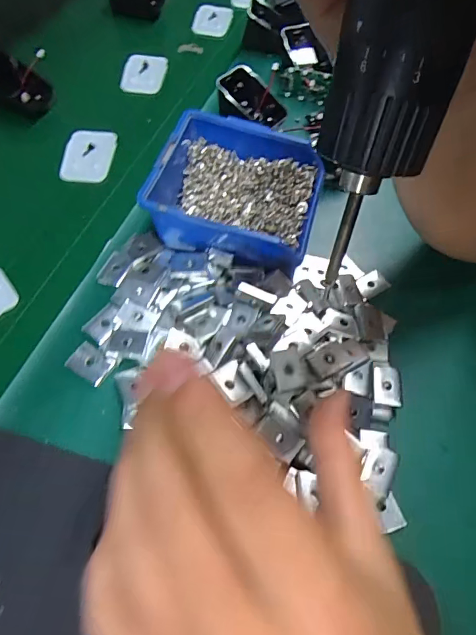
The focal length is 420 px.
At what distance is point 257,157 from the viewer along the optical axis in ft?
1.160

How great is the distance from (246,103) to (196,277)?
213 millimetres

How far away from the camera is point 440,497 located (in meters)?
0.275

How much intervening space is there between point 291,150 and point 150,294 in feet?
0.533

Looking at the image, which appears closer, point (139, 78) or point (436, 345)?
point (436, 345)

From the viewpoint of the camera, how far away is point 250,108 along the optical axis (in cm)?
42.4

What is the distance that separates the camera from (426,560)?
0.257m

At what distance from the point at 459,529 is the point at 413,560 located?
0.036 metres

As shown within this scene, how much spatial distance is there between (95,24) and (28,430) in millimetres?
509

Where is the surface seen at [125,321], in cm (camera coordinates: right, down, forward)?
(-8.0, 0.3, 30.0)

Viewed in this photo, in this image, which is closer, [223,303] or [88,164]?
[223,303]

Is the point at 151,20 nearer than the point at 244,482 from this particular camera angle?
No

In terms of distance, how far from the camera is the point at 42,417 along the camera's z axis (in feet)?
0.890

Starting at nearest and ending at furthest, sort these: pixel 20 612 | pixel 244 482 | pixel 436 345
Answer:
pixel 244 482, pixel 20 612, pixel 436 345

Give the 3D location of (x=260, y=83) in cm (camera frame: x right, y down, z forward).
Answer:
(2.2, -23.0, 41.7)

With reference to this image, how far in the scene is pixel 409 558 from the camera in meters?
0.259

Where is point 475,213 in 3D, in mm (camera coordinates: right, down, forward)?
(165, -72, 295)

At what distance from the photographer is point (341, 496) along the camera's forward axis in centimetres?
14.9

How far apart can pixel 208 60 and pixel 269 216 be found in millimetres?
296

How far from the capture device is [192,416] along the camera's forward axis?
0.115m

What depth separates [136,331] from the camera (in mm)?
296

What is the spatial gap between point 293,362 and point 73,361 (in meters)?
0.149

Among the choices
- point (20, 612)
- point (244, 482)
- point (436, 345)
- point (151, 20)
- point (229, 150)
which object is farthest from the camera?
point (151, 20)
